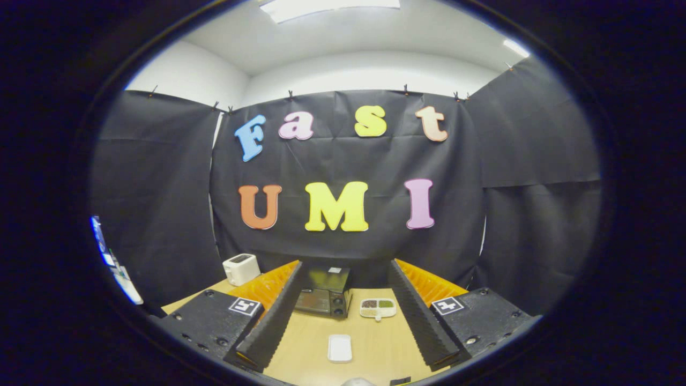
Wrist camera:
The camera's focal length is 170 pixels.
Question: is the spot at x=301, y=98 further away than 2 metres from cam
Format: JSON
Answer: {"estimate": false}

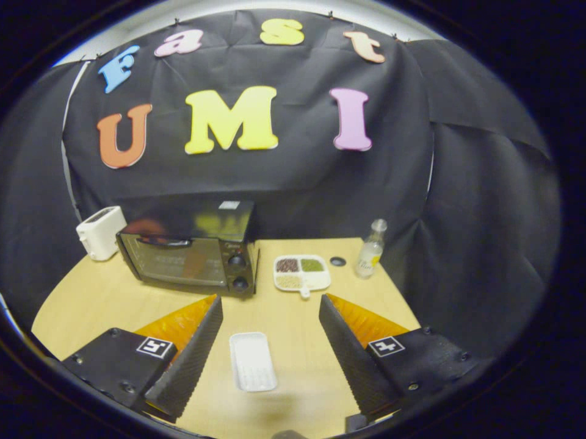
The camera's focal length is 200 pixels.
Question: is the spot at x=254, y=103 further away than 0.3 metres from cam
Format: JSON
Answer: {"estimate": true}

